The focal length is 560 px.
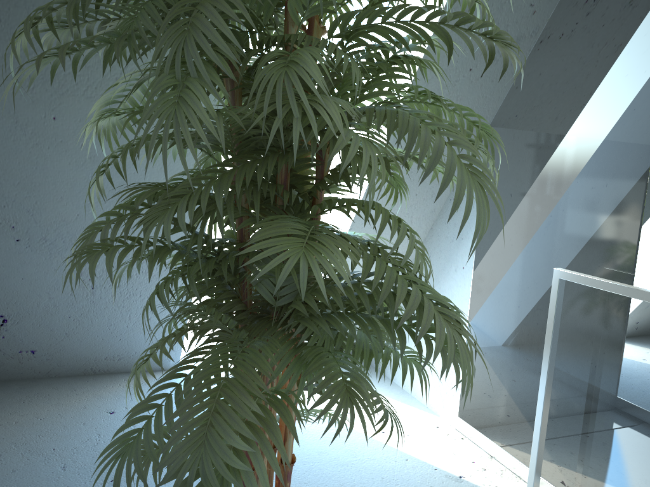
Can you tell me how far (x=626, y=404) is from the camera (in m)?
1.76

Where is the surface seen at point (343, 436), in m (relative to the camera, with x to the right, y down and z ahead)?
(0.08, 0.83, 2.43)

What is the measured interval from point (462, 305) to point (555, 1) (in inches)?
50.5

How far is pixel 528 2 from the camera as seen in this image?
2.02 m

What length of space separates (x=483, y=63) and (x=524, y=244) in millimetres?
716

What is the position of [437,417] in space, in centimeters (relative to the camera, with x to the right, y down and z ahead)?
(53, 83, 268)

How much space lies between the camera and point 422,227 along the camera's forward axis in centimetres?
277

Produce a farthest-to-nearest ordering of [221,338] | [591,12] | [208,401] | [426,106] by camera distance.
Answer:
[591,12] → [426,106] → [221,338] → [208,401]

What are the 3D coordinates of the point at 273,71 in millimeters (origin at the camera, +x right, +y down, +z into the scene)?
(-72, -239, 784)

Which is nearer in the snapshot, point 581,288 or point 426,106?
point 426,106

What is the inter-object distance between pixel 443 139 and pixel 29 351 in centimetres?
249

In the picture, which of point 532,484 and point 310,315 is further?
point 532,484

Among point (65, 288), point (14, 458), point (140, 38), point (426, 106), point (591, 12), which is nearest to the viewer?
point (140, 38)

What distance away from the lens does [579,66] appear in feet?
6.40

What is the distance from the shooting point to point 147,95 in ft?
4.52

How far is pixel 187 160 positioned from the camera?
2.12 meters

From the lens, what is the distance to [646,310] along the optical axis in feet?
5.59

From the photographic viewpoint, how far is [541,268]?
2.10 meters

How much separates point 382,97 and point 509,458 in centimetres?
155

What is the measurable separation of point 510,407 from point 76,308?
6.27ft

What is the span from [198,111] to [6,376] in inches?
99.3

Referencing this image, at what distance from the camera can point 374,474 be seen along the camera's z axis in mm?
2142

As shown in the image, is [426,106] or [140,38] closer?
[140,38]
